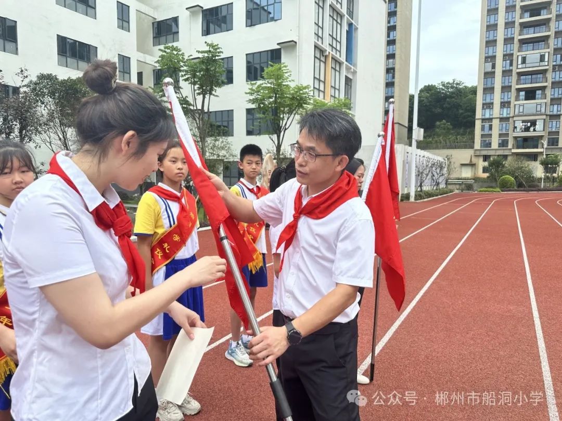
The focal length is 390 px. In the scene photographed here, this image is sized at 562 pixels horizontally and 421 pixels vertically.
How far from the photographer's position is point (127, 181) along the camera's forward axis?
1.21m

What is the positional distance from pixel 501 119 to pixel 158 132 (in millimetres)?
59257

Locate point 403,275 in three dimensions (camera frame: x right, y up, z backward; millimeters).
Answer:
(719, -382, -2305)

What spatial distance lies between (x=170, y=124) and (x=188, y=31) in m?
24.4

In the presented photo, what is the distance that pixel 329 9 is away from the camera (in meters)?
22.7

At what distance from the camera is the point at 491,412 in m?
2.81

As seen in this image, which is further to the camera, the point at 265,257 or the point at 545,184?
the point at 545,184

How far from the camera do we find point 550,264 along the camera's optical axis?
732cm

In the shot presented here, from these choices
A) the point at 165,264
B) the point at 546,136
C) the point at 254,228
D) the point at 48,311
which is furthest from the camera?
the point at 546,136

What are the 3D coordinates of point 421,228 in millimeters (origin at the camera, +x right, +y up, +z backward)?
(4256, -561, -11867)

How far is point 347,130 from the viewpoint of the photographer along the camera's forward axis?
1.66 metres

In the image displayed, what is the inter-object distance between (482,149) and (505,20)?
1715 centimetres

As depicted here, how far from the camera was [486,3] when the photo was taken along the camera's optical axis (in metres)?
52.0

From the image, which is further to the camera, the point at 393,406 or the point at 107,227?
the point at 393,406

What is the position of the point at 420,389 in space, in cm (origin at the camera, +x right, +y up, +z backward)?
(109, -140, -306)

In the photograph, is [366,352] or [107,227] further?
[366,352]

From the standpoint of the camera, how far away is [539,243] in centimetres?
964

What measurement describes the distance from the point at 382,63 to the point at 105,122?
32281 mm

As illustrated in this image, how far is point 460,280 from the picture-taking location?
243 inches

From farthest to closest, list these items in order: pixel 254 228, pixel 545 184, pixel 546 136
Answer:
pixel 546 136 → pixel 545 184 → pixel 254 228

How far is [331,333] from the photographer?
173 centimetres

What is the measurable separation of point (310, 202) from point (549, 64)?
6062 centimetres

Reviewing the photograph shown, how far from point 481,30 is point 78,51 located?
53.9 meters
